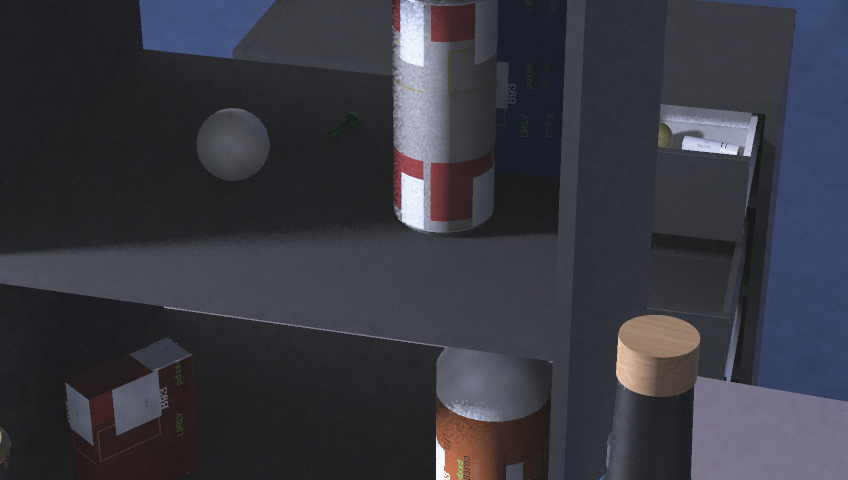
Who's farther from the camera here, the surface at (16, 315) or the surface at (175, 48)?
The surface at (175, 48)

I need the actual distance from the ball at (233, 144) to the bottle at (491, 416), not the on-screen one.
20.1 cm

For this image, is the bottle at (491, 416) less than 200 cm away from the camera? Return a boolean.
True

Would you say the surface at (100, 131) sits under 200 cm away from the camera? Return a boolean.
True

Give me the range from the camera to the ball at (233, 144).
97.7 cm

